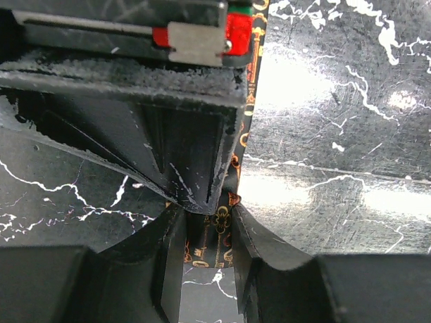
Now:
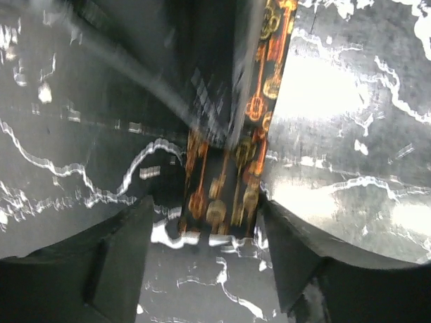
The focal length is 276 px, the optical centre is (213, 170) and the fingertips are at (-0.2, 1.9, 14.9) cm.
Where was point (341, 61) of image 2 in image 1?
[316, 67]
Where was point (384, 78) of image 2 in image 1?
[354, 82]
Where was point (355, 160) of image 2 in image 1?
[333, 157]
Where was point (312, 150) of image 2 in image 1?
[295, 150]
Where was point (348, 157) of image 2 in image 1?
[327, 155]
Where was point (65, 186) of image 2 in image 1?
[56, 201]
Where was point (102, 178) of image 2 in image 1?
[94, 192]
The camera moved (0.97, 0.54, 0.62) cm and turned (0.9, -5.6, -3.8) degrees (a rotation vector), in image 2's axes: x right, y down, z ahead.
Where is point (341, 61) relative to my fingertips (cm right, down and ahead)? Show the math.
Same point in image 1: (316, 67)
Lens distortion: small
Corrected for the turn = (316, 67) rotated by (-0.9, 5.6, 3.8) degrees = (354, 76)
Disparity in y = 76 - 61 = 15 px
Pixels from centre = 76 - 170 = -94 px
Depth = (focal length * move down - pixels from centre * move ahead) / disparity = (276 * 0.54 - (-94) * 0.62) / 15 = (149.04 - (-58.28)) / 15 = 207.32 / 15 = 13.8 cm
Right of the camera = (x - centre x) * depth / focal length = (341 - 213) * 13.8 / 276 = 6.4 cm
Down from the camera = (y - centre y) * depth / focal length = (61 - 170) * 13.8 / 276 = -5.5 cm
From the fingertips = (right, down, depth) - fingertips = (6.4, -5.5, 13.8) - (-0.2, 1.9, 14.9) = (6.6, -7.4, -1.1) cm
Between the fingers? no
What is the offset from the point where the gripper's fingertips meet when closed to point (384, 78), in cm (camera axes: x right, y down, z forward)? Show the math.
Same point in image 1: (354, 82)
Lens distortion: small
Corrected for the turn = (354, 82) rotated by (-0.9, 5.6, 3.8) degrees = (395, 93)
Disparity in y = 93 - 78 = 15 px
Pixels from centre = 93 - 170 = -77 px
Depth = (focal length * move down - pixels from centre * move ahead) / disparity = (276 * 0.54 - (-77) * 0.62) / 15 = (149.04 - (-47.74)) / 15 = 196.78 / 15 = 13.1 cm
Right of the camera = (x - centre x) * depth / focal length = (384 - 213) * 13.1 / 276 = 8.1 cm
Down from the camera = (y - centre y) * depth / focal length = (78 - 170) * 13.1 / 276 = -4.4 cm
From the fingertips = (right, down, depth) - fingertips = (8.1, -4.4, 13.1) - (-0.2, 1.9, 14.9) = (8.3, -6.3, -1.8) cm
Between the fingers? no
